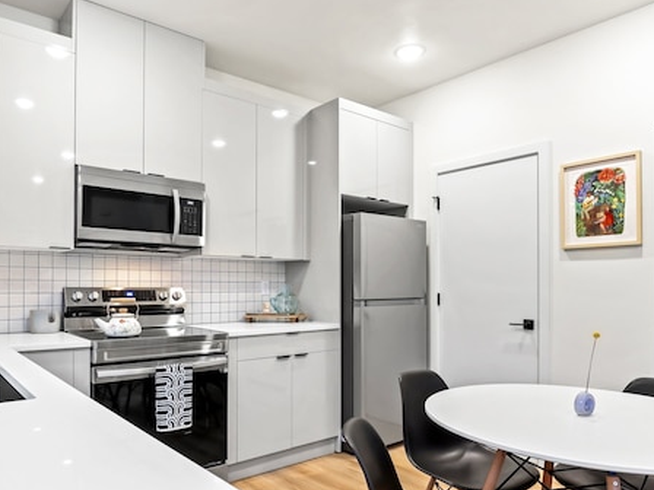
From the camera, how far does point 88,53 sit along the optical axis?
2769 mm

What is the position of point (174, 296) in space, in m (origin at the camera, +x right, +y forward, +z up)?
(-1.02, 3.28, -0.35)

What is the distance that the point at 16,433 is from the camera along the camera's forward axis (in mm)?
907

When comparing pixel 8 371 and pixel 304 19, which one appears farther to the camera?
pixel 304 19

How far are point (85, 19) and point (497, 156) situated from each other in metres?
2.66

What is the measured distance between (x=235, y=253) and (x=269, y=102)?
1.09 meters

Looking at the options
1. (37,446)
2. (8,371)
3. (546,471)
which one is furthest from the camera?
(546,471)

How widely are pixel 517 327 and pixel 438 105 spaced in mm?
1775

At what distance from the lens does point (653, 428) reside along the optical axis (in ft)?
5.14

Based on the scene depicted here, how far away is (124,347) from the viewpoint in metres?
2.46

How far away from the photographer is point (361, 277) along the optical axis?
3.47 m

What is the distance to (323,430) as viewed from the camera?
11.1 feet

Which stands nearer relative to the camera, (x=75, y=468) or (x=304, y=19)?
(x=75, y=468)

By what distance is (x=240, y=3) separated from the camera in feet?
9.40

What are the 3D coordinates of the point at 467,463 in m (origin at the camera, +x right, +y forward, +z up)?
(0.56, 1.98, -0.87)

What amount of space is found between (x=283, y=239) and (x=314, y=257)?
27 cm

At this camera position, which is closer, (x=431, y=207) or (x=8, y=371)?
(x=8, y=371)

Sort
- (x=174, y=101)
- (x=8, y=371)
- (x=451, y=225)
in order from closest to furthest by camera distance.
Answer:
(x=8, y=371) → (x=174, y=101) → (x=451, y=225)

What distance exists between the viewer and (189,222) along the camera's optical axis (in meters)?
3.06

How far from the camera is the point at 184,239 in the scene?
120 inches

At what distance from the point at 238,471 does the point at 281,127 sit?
92.3 inches

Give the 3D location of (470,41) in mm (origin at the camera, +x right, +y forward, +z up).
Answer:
(904, 3374, 1283)

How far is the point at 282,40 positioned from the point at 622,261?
7.95ft
